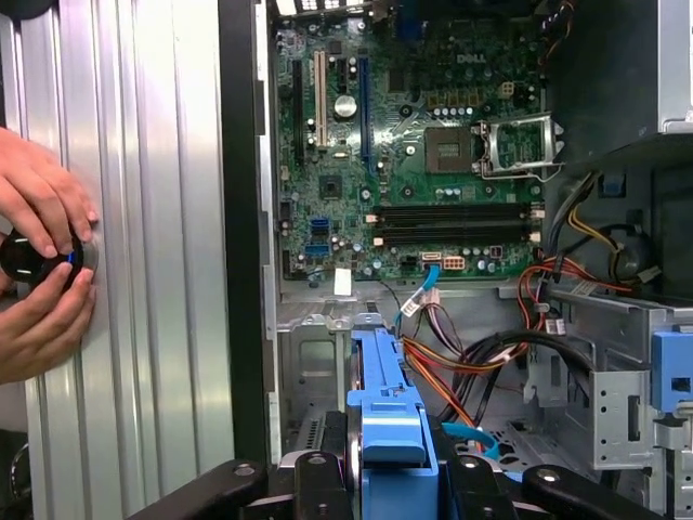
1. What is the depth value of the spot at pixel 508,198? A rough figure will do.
It's 40 centimetres away.
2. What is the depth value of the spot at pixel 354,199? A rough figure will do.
It's 40 centimetres away.
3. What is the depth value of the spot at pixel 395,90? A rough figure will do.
It's 40 centimetres away.
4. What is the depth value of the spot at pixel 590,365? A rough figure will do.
It's 30 centimetres away.
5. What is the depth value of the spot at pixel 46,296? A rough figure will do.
It's 38 centimetres away.
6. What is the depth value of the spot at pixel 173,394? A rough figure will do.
It's 43 centimetres away.
